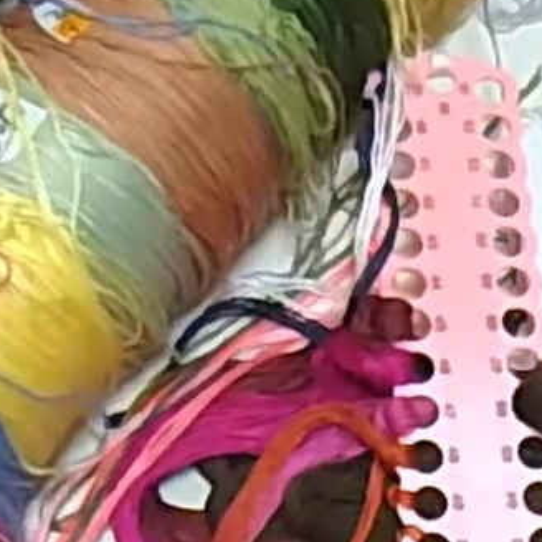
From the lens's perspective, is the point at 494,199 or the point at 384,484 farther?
the point at 494,199

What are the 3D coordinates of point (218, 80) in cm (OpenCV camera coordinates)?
(-1.6, -6.0, 38.7)

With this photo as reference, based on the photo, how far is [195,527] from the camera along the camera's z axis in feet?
1.299

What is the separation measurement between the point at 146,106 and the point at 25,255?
0.062 meters

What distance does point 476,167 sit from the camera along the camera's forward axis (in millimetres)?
432

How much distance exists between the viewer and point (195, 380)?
41.9 centimetres

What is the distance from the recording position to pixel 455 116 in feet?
1.457

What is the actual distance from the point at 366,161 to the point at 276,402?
9.3 cm

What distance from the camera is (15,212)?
0.352 metres

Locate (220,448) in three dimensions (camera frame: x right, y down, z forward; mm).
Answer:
(-17, 59, 398)

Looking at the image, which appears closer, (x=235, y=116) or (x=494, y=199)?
(x=235, y=116)

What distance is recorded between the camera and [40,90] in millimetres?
367

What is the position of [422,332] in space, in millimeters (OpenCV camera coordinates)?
(52, 21, 406)

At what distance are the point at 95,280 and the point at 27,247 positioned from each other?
25 mm

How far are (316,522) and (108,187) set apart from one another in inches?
4.89

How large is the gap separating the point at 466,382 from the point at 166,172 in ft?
0.396

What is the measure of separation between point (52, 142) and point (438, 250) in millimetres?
139

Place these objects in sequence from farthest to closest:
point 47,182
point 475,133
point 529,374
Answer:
point 475,133 → point 529,374 → point 47,182

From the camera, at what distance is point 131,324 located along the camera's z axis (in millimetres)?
384

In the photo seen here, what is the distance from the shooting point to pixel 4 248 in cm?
34.6

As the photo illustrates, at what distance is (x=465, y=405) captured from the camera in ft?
1.292

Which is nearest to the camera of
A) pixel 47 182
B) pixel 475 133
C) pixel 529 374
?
pixel 47 182
